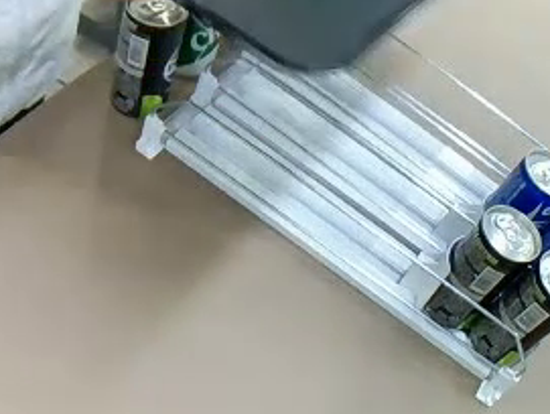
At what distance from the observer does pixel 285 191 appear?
64.7cm

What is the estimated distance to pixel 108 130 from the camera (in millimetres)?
637

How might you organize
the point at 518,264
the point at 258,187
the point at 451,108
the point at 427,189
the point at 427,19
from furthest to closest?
the point at 427,19
the point at 451,108
the point at 427,189
the point at 258,187
the point at 518,264

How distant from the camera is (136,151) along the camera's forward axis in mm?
633

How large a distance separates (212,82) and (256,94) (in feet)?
0.156

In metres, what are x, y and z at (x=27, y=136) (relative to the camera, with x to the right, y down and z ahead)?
(-0.213, -0.064, 0.609)

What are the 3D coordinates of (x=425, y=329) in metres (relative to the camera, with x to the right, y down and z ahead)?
(0.126, 0.102, 0.602)

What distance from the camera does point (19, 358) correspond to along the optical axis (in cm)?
49.8

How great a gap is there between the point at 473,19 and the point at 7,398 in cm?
73.5

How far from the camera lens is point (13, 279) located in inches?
20.91

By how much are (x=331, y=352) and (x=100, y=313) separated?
0.602 feet

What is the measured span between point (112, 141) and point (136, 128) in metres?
0.027

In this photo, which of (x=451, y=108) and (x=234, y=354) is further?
(x=451, y=108)

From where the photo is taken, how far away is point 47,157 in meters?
0.603

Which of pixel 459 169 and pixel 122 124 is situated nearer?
pixel 122 124

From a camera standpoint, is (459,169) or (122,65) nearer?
(122,65)

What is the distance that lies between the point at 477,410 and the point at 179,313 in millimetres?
259

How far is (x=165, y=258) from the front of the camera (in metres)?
0.580

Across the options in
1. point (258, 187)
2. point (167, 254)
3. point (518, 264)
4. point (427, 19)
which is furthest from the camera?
point (427, 19)

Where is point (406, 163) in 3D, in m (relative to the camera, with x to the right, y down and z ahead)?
(0.128, -0.044, 0.717)

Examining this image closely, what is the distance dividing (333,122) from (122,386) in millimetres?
340

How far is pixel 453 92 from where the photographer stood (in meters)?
0.816

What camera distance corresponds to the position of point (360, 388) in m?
0.561
